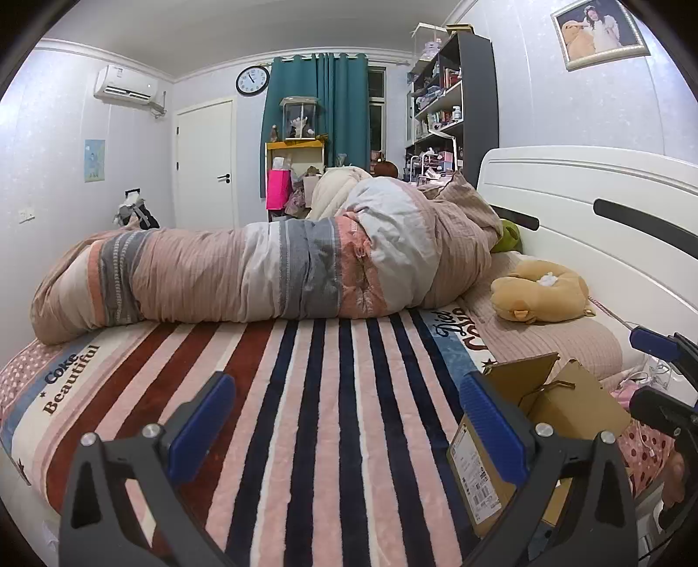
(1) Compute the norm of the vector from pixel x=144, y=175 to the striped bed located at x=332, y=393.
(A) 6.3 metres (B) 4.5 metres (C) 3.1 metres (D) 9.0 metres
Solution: C
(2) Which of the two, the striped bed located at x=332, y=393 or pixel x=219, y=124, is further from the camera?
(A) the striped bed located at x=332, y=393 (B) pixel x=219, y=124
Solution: B
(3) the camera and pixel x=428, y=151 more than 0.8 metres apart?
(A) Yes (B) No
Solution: A
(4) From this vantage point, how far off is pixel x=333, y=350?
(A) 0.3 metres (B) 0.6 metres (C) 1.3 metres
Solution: B
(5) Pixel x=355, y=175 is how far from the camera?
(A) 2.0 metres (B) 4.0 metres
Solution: A
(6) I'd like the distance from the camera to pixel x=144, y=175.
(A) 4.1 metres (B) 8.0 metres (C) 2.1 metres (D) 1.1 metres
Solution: C
